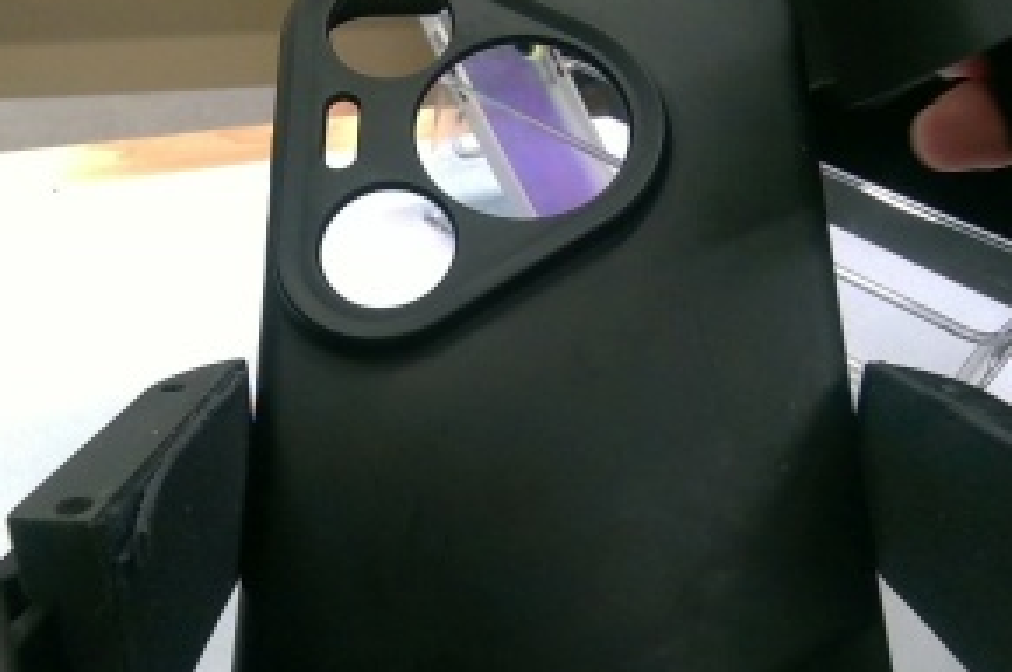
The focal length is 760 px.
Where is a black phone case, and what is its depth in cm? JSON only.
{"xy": [562, 631], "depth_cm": 8.0}
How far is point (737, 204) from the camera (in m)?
0.096
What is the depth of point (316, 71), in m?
0.099
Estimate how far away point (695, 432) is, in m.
0.085
